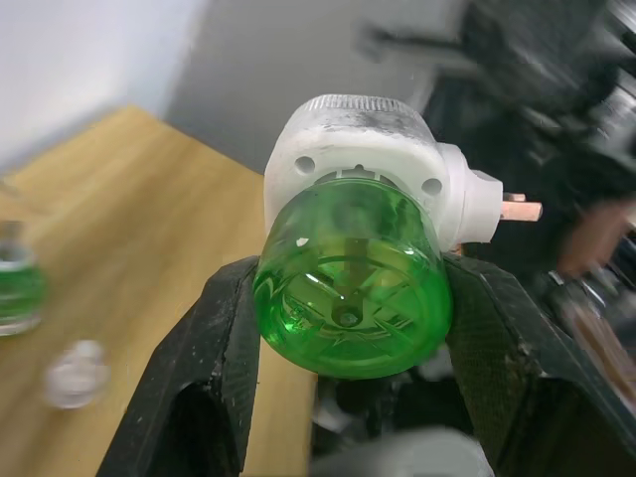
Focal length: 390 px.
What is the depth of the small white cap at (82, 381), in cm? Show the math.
Real size ≈ 3.1 cm
Edge pixels: (59, 358), (96, 395)
Apparent size = √((96 - 59)² + (395 - 358)²) = 52 px
Distance = focal length × real size / apparent size = 390 × 3.1 / 52 = 23.2 cm
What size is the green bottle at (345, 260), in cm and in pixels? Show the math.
Real size ≈ 4.8 cm
Edge pixels: (332, 179), (365, 377)
Apparent size = √((365 - 332)² + (377 - 179)²) = 201 px
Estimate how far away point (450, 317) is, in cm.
8.4
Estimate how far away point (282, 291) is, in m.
0.084
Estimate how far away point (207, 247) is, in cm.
35.9
